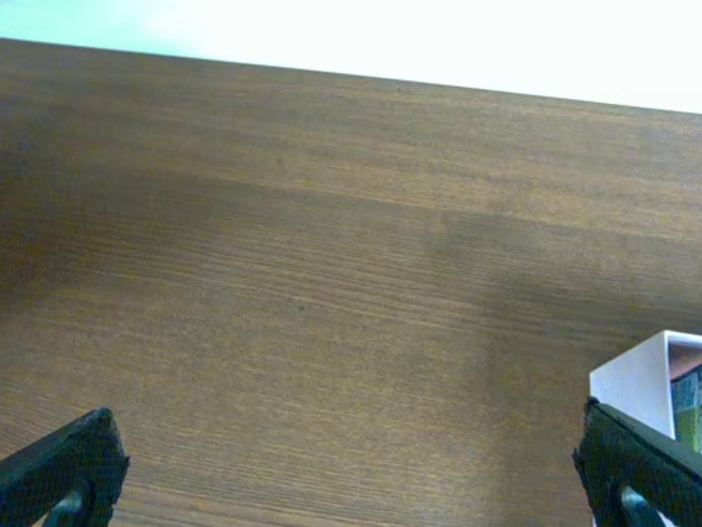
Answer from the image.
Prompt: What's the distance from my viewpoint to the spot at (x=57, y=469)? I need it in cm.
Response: 7.5 centimeters

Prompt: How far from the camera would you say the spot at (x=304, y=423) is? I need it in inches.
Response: 12.9 inches

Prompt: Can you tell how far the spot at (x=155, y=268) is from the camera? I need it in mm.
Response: 386 millimeters

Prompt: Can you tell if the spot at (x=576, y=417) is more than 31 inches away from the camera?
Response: no

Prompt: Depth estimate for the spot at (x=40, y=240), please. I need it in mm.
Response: 402 millimeters

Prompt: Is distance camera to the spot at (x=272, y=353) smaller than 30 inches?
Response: yes

